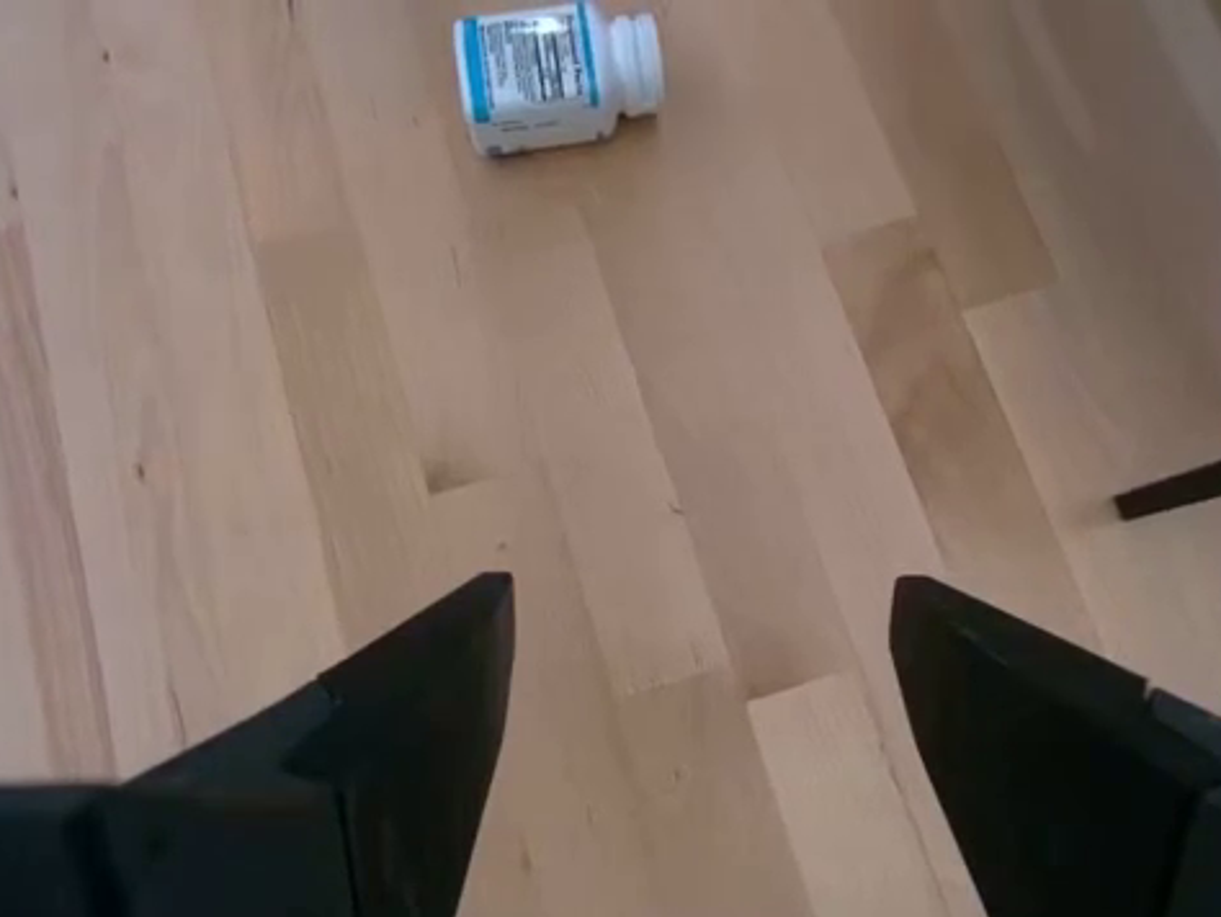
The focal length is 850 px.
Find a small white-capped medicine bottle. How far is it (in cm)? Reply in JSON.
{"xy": [560, 68], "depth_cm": 33.9}
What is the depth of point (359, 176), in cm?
37.2
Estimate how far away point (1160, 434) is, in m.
0.345
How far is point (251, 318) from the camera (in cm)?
35.8
